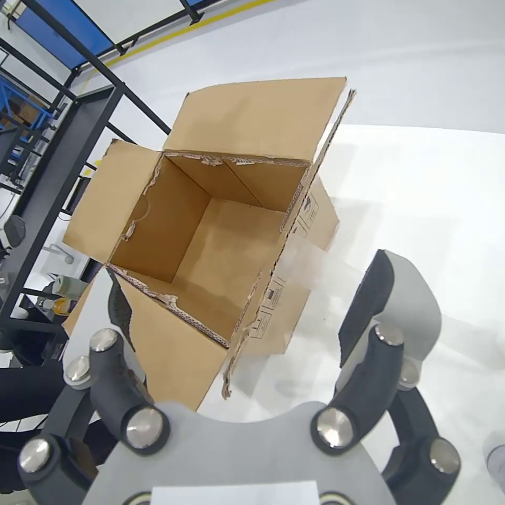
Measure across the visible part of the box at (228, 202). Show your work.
Physical size ≈ 41.6 cm
Edges: (178, 114), (297, 320)
Apparent size = √((297 − 178)² + (320 − 114)²) = 238 px
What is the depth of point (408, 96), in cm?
112.0
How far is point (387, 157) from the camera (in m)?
0.417
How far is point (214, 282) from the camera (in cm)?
49.9
